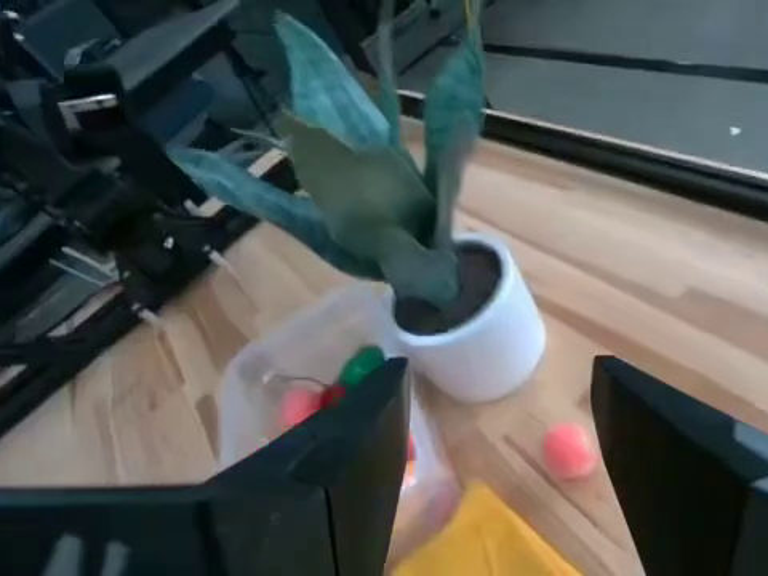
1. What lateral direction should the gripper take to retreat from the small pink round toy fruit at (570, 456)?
left
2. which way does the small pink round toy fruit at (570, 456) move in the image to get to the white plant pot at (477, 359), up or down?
up
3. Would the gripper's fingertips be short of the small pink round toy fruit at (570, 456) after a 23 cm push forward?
no
